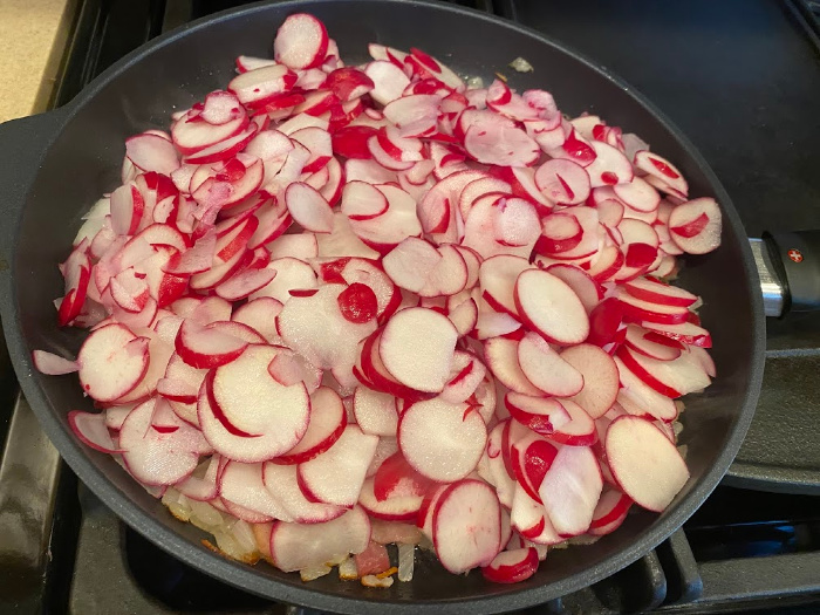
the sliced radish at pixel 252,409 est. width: 3.9 cm
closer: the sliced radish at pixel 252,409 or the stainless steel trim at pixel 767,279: The sliced radish
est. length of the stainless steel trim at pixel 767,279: 3.6 cm
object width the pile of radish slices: 26.1 cm
